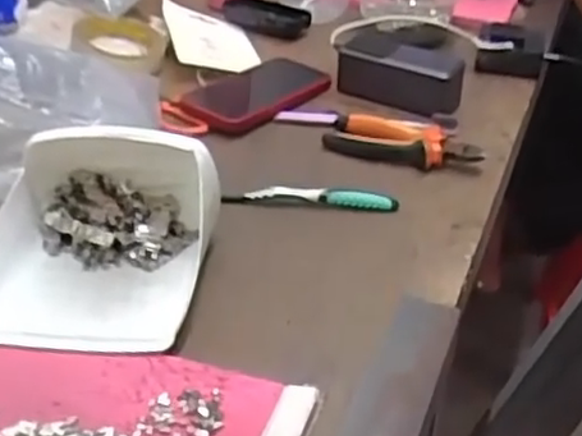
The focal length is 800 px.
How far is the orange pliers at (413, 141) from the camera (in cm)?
78.0
